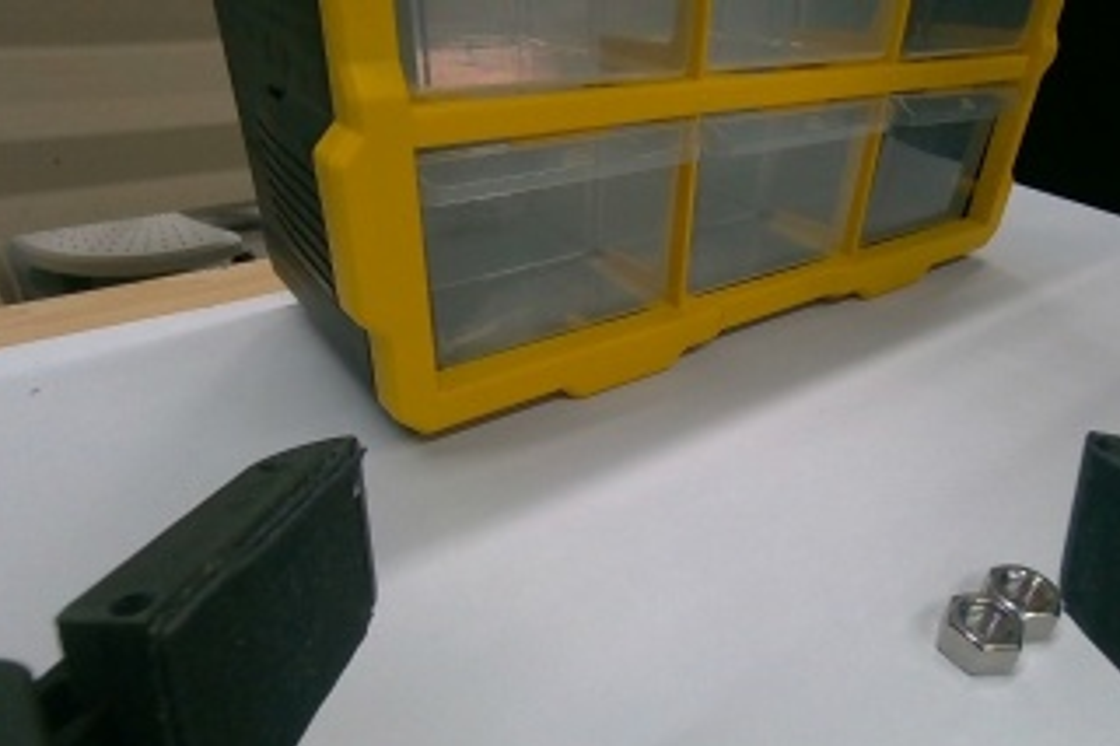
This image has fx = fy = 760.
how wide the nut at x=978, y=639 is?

2.3 cm

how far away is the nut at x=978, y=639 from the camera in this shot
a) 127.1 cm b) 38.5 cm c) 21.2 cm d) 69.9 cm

c

